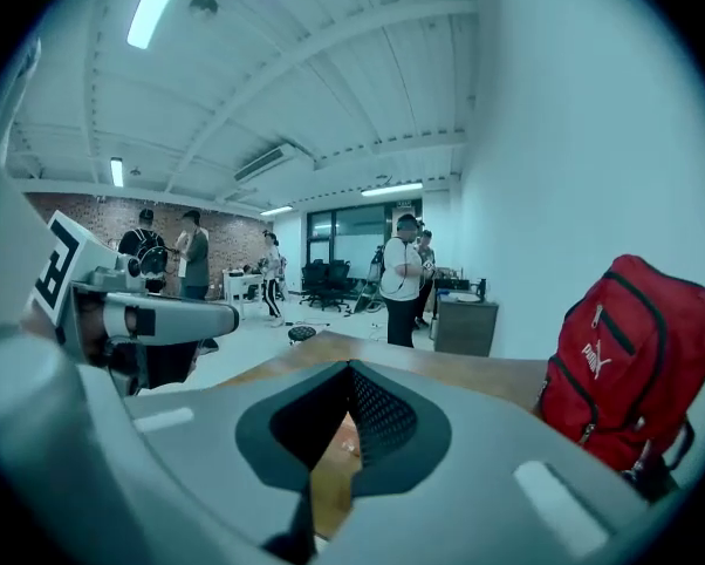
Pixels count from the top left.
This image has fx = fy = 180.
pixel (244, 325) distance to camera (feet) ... 9.0
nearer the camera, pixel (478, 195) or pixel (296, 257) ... pixel (478, 195)
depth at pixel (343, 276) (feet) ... 12.9
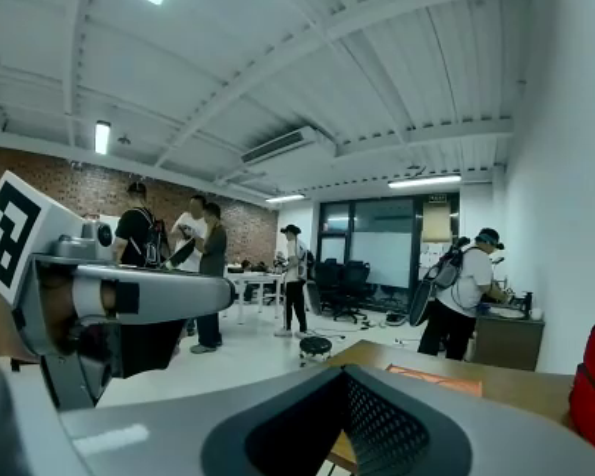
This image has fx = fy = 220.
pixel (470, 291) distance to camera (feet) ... 4.5
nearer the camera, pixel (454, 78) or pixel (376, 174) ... pixel (454, 78)
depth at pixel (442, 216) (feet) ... 11.8
